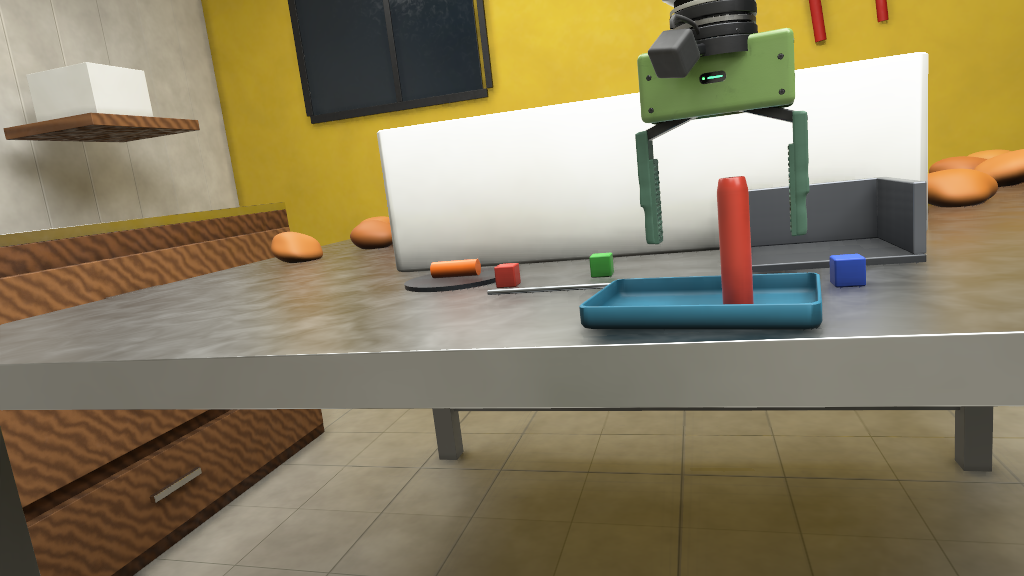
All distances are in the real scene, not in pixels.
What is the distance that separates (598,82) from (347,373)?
2.604 meters

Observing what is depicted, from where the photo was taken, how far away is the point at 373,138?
3230mm

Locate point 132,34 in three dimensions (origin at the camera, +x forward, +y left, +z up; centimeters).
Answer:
(291.6, 175.1, 116.9)

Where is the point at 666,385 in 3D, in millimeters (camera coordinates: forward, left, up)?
(462, -113, -71)

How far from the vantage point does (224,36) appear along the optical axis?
334.5cm

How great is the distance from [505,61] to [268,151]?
139.5cm

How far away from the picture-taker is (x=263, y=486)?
224.3 cm

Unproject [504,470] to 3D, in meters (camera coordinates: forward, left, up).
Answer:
(2.155, 0.026, -0.622)

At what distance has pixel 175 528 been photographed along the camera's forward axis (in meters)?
1.886

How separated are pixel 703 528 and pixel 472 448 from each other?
94.1 cm

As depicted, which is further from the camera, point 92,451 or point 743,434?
point 743,434

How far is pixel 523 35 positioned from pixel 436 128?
2.210 meters

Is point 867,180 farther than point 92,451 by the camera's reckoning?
No

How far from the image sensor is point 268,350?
1.881 ft

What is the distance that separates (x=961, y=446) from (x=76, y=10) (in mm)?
3622

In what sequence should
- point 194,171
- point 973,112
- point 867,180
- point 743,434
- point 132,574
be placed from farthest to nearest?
point 194,171 > point 973,112 > point 743,434 > point 132,574 > point 867,180

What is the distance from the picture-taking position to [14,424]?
146.7 centimetres

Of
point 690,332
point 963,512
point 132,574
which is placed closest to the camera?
point 690,332

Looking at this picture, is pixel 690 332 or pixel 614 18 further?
pixel 614 18

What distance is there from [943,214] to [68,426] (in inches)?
76.13

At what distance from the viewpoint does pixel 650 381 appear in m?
0.465

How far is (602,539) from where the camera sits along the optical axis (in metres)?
1.693

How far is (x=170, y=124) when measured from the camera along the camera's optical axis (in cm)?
240.0
